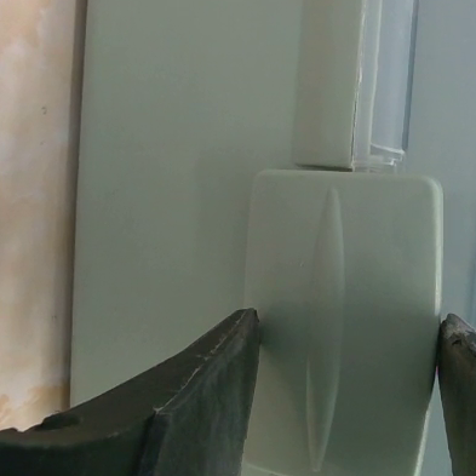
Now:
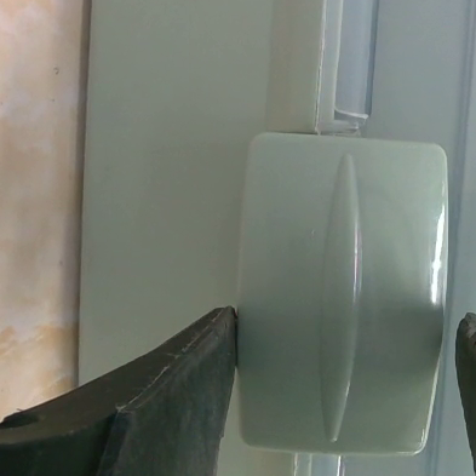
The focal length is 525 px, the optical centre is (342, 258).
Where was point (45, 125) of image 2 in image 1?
[34, 170]
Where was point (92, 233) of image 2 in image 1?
[88, 283]
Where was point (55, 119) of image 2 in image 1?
[44, 162]
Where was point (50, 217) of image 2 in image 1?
[42, 269]
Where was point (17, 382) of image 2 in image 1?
hidden
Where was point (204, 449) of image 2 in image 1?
on the gripper
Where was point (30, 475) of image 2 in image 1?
on the gripper
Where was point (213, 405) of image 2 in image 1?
on the gripper
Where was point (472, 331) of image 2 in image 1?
on the gripper
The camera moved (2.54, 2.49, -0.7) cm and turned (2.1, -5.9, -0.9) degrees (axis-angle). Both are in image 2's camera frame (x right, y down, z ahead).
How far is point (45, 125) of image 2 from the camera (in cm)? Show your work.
Match in image 1: (34, 170)
Lens distortion: small
Without the rotation = (34, 170) rotated by (-2.1, 5.9, 0.9) degrees = (105, 190)
Disparity in y = 190 - 125 = 65 px
Pixels from centre = 190 - 258 = -68 px
Depth = (focal length × move down - pixels from centre × move ahead) / disparity = (525 × 2.49 - (-68) × (-0.7)) / 65 = (1307.25 - 47.6) / 65 = 1259.65 / 65 = 19.4 cm
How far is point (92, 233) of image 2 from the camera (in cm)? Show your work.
Match in image 1: (88, 283)
Lens distortion: small
Without the rotation = (88, 283) rotated by (-2.1, 5.9, 0.9) degrees = (151, 297)
Disparity in y = 297 - 233 = 64 px
Pixels from centre = 297 - 258 = 39 px
Depth = (focal length × move down - pixels from centre × move ahead) / disparity = (525 × 2.49 - 39 × (-0.7)) / 64 = (1307.25 - (-27.3)) / 64 = 1334.55 / 64 = 20.9 cm
